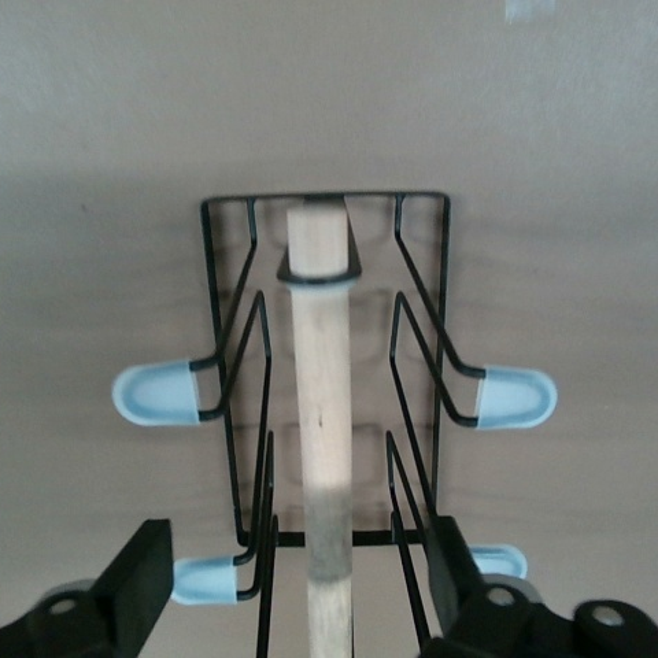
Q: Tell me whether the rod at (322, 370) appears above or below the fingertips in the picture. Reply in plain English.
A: The rod at (322, 370) appears above the fingertips in the picture.
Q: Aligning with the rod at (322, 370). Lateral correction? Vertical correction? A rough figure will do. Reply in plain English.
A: Just 0.01 m right and 0.06 m up.
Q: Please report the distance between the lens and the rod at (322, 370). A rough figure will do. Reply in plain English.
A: About 0.13 m.
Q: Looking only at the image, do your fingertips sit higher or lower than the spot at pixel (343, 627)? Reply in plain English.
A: The fingertips are higher in the image.
